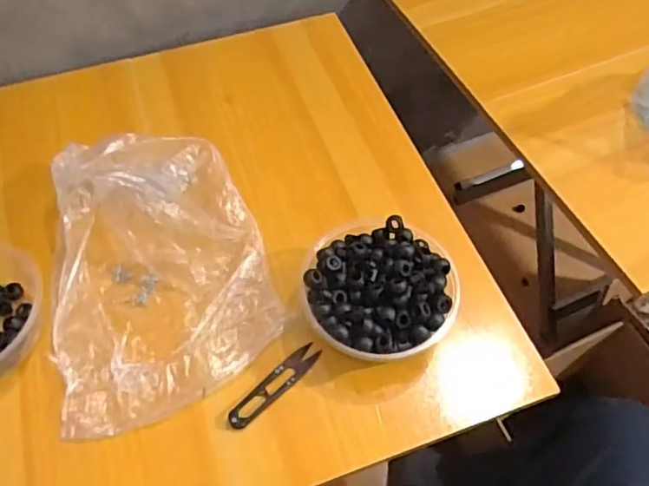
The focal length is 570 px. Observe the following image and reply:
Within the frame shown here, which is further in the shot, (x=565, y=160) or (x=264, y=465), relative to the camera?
(x=565, y=160)

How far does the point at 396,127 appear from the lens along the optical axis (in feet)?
2.284

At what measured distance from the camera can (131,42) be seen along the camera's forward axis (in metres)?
0.803

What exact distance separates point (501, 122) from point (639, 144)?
6.75 inches

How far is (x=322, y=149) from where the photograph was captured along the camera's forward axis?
682 millimetres

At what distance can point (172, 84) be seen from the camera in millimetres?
752

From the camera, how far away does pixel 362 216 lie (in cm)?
63.0

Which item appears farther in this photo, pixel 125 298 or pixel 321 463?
pixel 125 298

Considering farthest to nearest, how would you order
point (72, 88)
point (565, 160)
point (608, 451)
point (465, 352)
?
point (72, 88)
point (565, 160)
point (465, 352)
point (608, 451)

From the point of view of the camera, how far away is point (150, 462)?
0.495m

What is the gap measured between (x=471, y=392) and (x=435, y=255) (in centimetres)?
12.9

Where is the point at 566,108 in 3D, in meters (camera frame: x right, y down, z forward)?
(0.302, -0.169, 0.717)

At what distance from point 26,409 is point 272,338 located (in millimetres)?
230

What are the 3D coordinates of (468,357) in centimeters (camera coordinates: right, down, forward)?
(13.5, 10.7, 54.0)

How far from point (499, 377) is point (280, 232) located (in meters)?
0.267

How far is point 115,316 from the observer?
1.845 ft

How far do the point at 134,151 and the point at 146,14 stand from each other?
0.925 ft

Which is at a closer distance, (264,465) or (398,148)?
(264,465)

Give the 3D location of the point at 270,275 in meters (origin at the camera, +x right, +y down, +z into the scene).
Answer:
(-0.055, 0.033, 0.586)

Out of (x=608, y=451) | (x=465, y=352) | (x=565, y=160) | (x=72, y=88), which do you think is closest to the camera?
(x=608, y=451)

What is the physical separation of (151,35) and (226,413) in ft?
1.834

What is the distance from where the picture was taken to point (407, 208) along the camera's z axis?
632 millimetres

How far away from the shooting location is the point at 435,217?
623mm
